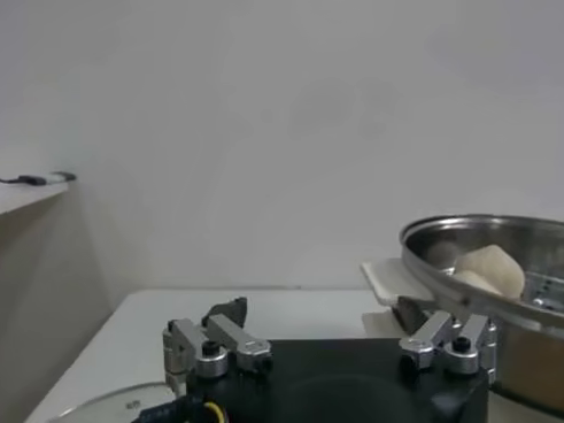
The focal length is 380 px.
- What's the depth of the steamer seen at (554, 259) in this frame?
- approx. 0.447 m
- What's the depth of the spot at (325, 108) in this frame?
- approx. 0.673 m
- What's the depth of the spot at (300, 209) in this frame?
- approx. 0.721 m
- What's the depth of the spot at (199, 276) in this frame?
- approx. 0.750 m
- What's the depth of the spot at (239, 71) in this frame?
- approx. 0.653 m
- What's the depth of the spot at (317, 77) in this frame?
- approx. 0.659 m
